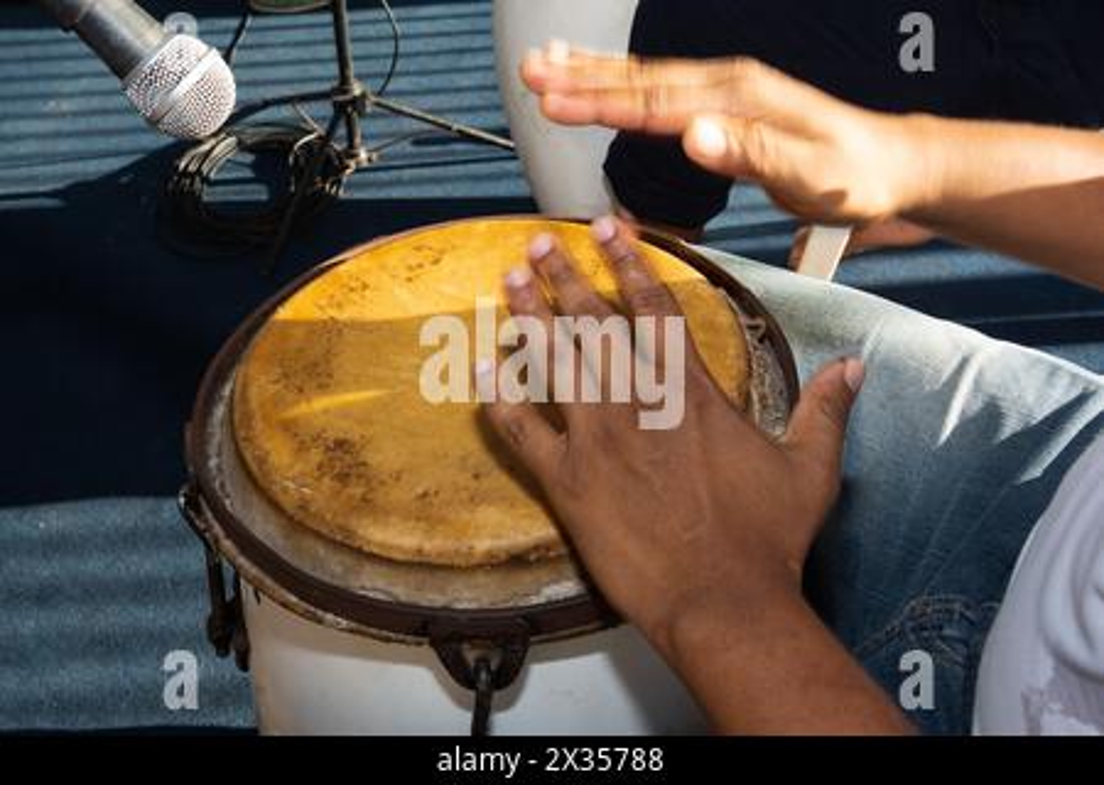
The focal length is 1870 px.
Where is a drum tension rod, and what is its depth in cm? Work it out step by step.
Position in the image: (217, 592)
Opposite edges: (185, 484), (241, 668)
Span in the image = √((241 - 185)² + (668 - 484)²) = 192 px
Real span ≈ 10.0 cm
Depth = focal length · real span / span in the image = 1870 · 10.0 / 192 = 97.4 cm
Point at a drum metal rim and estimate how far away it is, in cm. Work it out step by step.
Position in the image: (381, 609)
Opposite edges: (224, 555), (788, 354)
Span in the image = √((788 - 224)² + (555 - 354)²) = 599 px
Real span ≈ 27.0 cm
Depth = focal length · real span / span in the image = 1870 · 27.0 / 599 = 84.3 cm
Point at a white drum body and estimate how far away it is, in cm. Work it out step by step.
Position in the image: (435, 700)
Opposite edges: (253, 670), (695, 705)
Span in the image = √((695 - 253)² + (705 - 670)²) = 443 px
Real span ≈ 20.7 cm
Depth = focal length · real span / span in the image = 1870 · 20.7 / 443 = 87.4 cm
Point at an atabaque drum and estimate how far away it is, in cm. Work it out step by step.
Position in the image: (428, 501)
Opposite edges: (325, 732), (550, 222)
Span in the image = √((550 - 325)² + (732 - 222)²) = 557 px
Real span ≈ 26.1 cm
Depth = focal length · real span / span in the image = 1870 · 26.1 / 557 = 87.6 cm
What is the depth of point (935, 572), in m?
0.940
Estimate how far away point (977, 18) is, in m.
1.296
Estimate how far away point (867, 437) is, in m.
0.982
